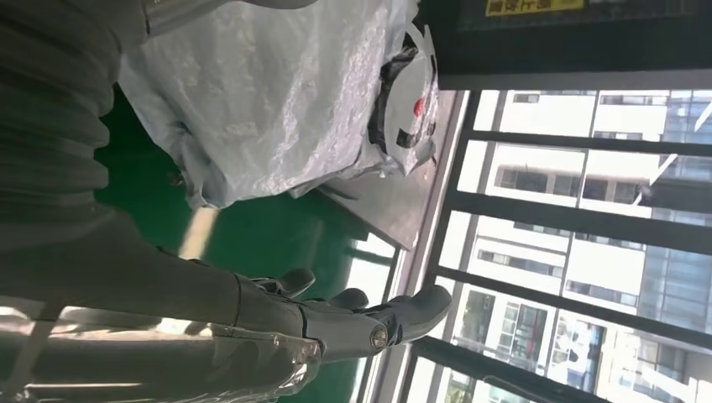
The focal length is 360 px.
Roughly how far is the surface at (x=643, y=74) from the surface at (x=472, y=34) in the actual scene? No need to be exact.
~15cm
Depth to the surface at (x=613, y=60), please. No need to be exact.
~30cm
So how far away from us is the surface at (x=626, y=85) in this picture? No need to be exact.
~31cm
